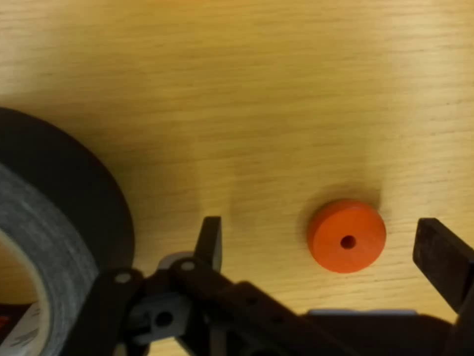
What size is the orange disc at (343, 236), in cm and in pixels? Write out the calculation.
Actual size ≈ 3.8 cm
Edge pixels: (307, 236), (385, 236)
Size in pixels = 385 - 307 = 78 px
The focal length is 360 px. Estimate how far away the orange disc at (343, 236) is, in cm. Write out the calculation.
Distance = focal length * actual size / size in pixels = 360 * 3.8 / 78 = 17.5 cm
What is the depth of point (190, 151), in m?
0.163
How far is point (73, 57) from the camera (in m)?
0.146
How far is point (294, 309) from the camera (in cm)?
19.8
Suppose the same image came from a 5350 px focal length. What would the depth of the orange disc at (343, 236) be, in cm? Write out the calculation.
Distance = focal length * actual size / size in pixels = 5350 * 3.8 / 78 = 260.6 cm
